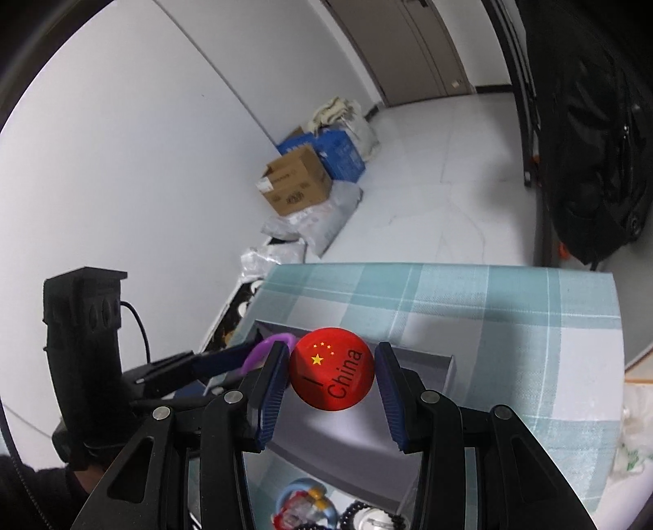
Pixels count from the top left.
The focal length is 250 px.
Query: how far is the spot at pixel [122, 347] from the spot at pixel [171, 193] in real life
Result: 62.9 cm
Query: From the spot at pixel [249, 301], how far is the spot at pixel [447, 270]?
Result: 92.8 cm
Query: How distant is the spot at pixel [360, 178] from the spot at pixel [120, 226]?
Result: 117.1 cm
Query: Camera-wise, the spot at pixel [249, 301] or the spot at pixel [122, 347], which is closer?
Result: the spot at pixel [122, 347]
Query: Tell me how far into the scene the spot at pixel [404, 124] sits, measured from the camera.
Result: 150.8 cm
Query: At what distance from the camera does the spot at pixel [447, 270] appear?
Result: 23.2 cm
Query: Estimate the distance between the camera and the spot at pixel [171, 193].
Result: 79.0 cm
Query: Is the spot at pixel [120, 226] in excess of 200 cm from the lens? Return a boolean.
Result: false
